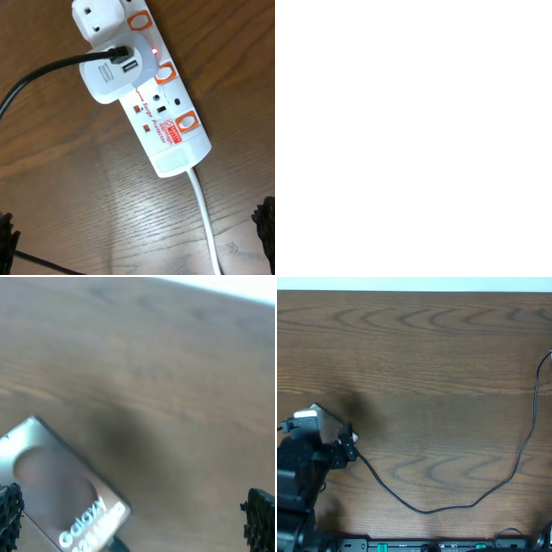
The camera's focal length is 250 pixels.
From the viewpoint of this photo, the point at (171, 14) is 25 cm away.
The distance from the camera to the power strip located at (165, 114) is 25 cm.
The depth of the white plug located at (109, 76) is 22 cm.
